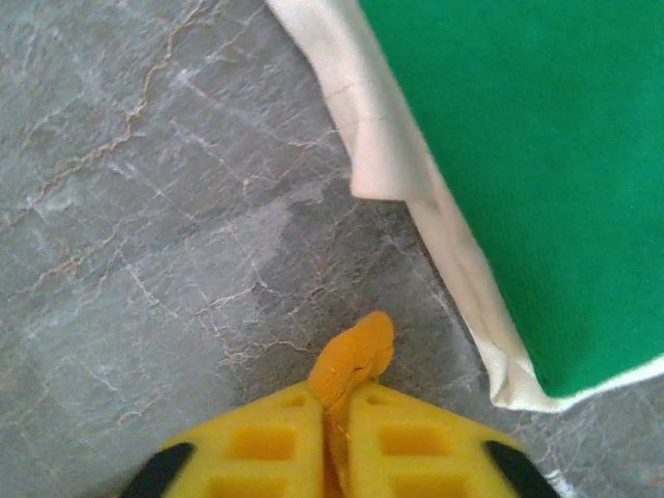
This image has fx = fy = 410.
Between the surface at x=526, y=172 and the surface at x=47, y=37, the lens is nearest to the surface at x=526, y=172.
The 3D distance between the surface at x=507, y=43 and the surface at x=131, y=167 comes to 8.2 cm.
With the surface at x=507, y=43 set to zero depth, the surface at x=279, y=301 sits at 3.7 cm.
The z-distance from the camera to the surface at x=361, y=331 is 8.4 cm.
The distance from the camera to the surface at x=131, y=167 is 9.4 cm.
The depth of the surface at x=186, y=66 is 9.3 cm.
